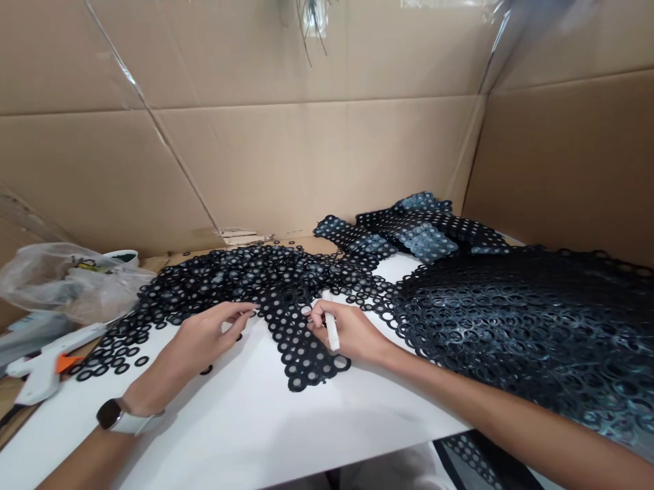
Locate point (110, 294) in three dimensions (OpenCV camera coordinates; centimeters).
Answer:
(-42.0, 12.8, 43.2)

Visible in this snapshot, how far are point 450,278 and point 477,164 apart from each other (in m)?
0.476

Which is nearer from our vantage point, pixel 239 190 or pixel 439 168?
pixel 239 190

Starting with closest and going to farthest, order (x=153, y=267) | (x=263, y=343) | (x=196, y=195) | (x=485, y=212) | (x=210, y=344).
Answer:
(x=210, y=344), (x=263, y=343), (x=196, y=195), (x=153, y=267), (x=485, y=212)

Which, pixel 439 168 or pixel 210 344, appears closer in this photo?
pixel 210 344

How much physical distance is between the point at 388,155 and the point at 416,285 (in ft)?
1.443

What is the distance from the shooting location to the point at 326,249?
0.621 m

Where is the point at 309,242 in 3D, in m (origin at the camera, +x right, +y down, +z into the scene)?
(-0.053, -0.008, 0.665)

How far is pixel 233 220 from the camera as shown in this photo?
624 mm

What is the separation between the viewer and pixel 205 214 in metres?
0.594

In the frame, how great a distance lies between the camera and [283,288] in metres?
0.428

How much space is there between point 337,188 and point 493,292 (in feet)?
1.566

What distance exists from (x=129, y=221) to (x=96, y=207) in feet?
0.224

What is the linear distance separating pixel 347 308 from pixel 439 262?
335mm

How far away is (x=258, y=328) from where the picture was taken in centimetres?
40.8

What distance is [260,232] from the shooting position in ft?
2.199

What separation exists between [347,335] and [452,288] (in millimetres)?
246

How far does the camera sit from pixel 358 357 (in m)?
0.281

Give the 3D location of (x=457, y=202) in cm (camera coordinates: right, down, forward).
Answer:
(43.5, -18.7, 71.9)

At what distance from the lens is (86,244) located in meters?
0.552

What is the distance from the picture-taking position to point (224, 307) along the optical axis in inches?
13.01

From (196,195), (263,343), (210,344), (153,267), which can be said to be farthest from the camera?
(153,267)

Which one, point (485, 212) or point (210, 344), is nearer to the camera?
point (210, 344)
